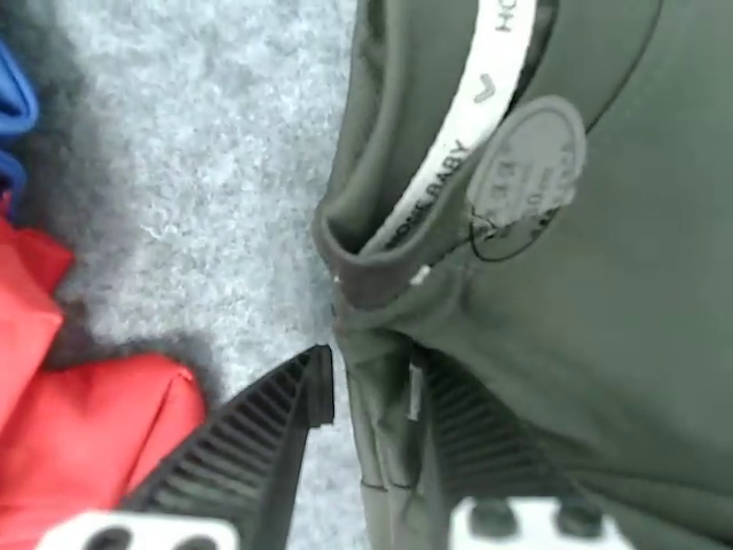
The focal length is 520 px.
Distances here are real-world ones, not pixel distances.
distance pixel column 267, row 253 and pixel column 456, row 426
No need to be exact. They're about 0.05 meters apart.
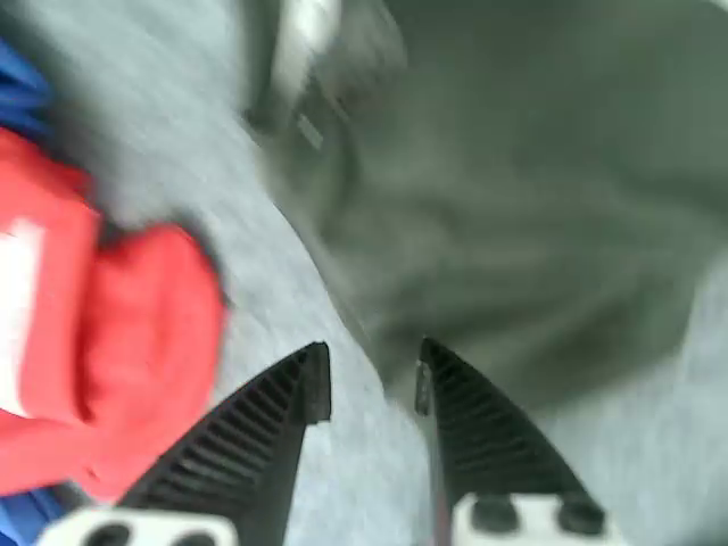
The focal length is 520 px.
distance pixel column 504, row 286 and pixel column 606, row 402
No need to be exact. They're about 0.09 meters apart.
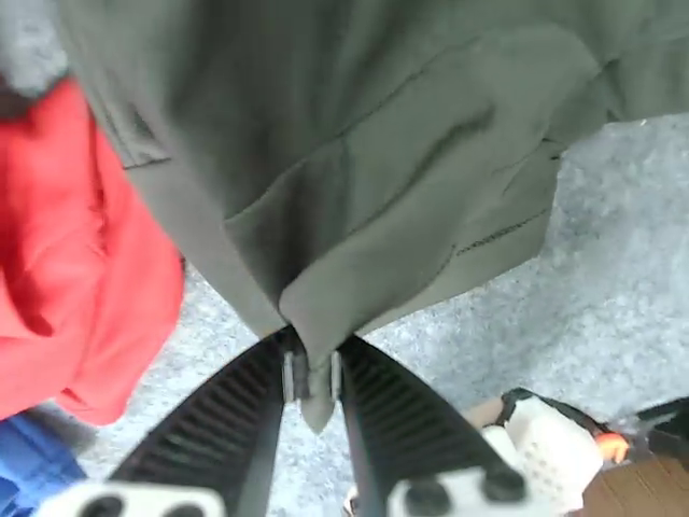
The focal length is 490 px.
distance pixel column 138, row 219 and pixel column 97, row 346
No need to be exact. They're about 0.05 meters apart.
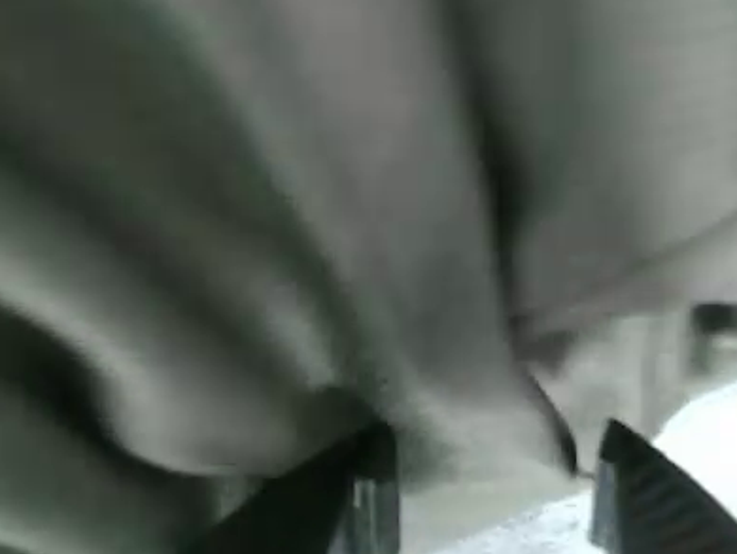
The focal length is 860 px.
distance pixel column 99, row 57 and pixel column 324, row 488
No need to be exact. They're about 0.06 meters apart.
